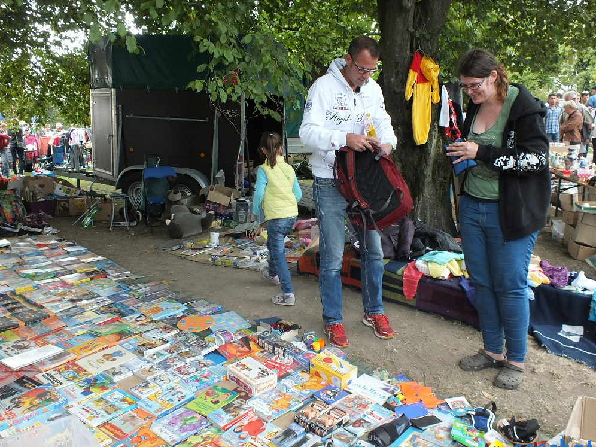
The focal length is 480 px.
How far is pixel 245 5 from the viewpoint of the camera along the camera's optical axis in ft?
17.3

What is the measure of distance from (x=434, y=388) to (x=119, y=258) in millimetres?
3975

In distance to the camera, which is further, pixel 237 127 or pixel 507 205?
pixel 237 127

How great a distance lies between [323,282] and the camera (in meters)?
3.23

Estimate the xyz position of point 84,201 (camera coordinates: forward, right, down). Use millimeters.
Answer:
(8017, -3507, -364)

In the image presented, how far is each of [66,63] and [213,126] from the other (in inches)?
153

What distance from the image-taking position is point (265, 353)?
2982 mm

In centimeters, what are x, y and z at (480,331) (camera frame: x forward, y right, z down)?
(354, 134, 79)

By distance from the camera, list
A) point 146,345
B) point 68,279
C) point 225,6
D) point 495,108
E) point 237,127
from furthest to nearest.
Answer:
point 237,127
point 225,6
point 68,279
point 146,345
point 495,108

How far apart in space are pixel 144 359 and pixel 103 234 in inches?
170

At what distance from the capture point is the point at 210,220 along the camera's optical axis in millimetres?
6871

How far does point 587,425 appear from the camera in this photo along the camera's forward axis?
2011 mm

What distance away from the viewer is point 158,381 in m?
2.68

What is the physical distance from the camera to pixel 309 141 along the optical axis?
2.90m

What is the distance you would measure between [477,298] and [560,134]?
321 inches

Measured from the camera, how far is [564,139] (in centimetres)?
916

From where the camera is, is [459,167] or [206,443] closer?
[206,443]

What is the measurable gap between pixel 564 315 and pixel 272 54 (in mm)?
3881

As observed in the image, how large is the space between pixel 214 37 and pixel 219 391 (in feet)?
13.1

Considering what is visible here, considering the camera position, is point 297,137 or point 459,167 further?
point 297,137

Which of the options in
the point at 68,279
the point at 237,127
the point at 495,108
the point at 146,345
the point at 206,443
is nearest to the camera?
the point at 206,443

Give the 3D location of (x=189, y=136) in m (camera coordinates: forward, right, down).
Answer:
(7.95, -1.77, -1.43)

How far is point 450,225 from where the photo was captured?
17.6 feet
